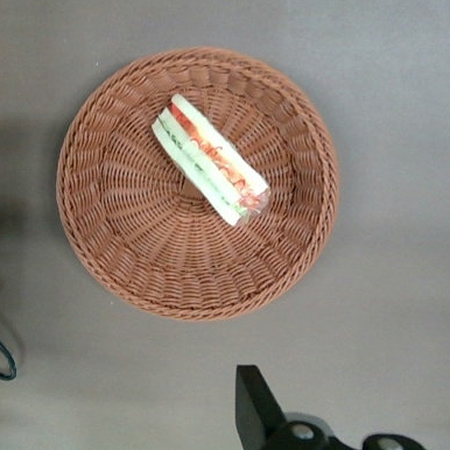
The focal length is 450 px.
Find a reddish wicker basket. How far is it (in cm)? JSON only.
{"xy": [145, 232], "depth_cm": 53.1}
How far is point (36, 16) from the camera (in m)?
0.489
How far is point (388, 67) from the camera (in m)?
0.480
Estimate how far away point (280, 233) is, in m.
0.514
